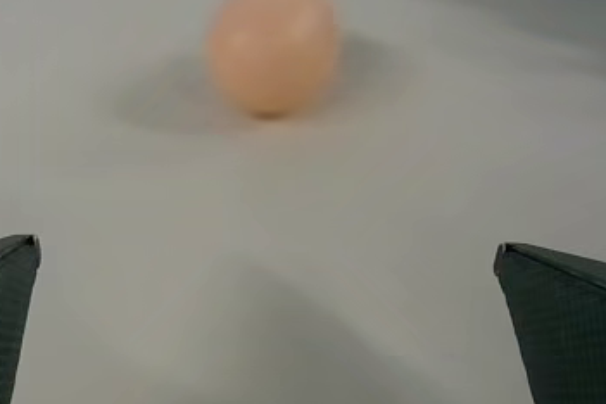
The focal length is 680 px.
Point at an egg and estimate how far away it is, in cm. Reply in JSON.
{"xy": [273, 45], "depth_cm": 19.6}
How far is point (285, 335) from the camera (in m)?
0.151
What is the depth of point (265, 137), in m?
0.215
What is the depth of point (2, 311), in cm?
8.6
